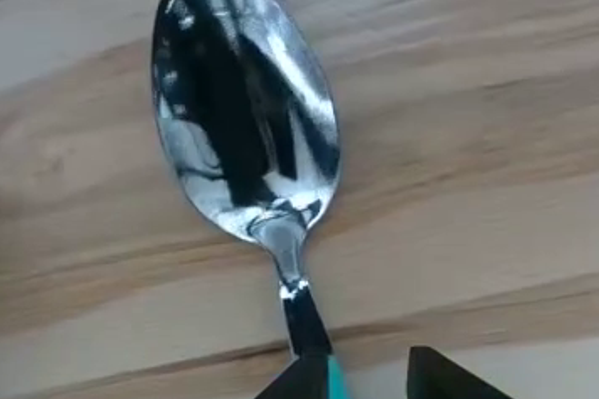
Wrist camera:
jaw tip to the spoon at [256, 155] distance: 6 cm
